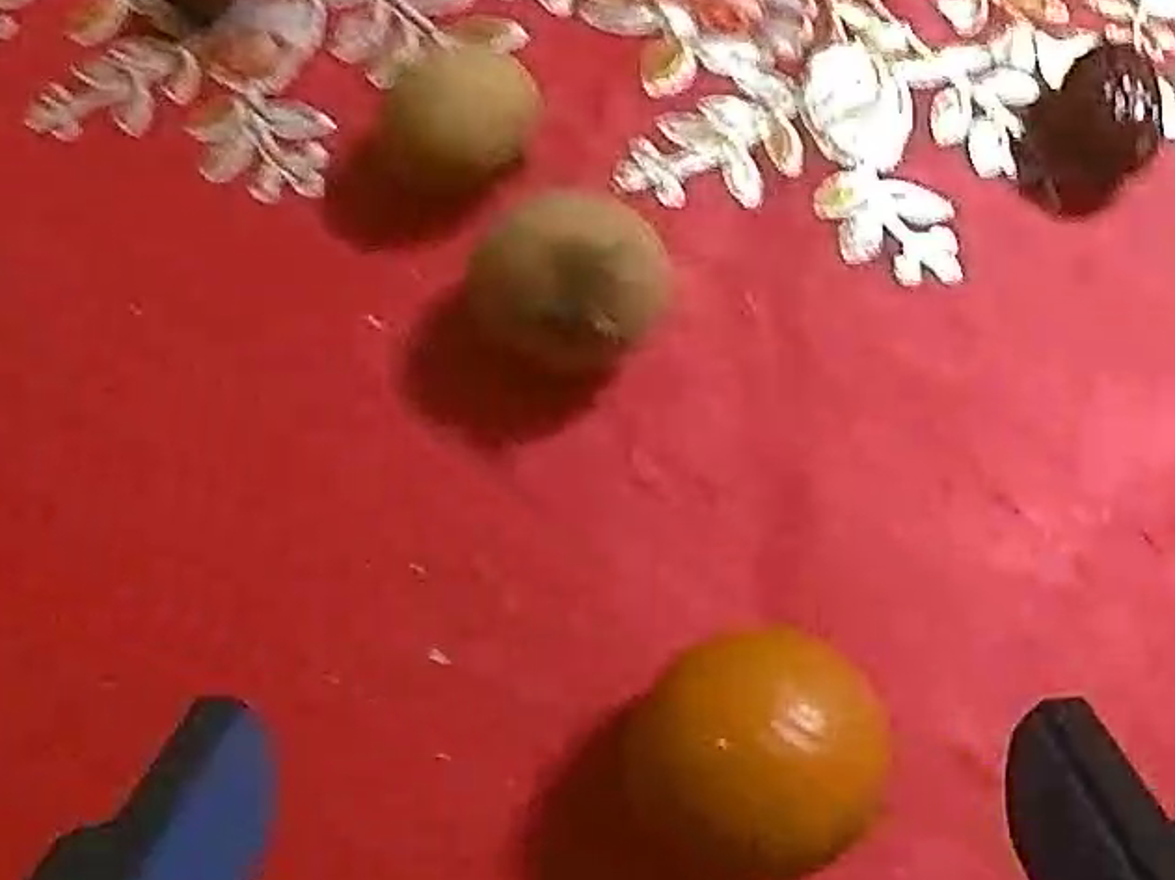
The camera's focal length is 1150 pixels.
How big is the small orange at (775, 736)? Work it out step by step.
Real span ≈ 3.1 cm
Opposite edges: (683, 849), (843, 655)
Span in pixels = √((843 - 683)² + (849 - 655)²) = 251 px
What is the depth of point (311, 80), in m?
0.19
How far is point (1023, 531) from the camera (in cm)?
17.3
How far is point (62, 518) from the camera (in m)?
0.16
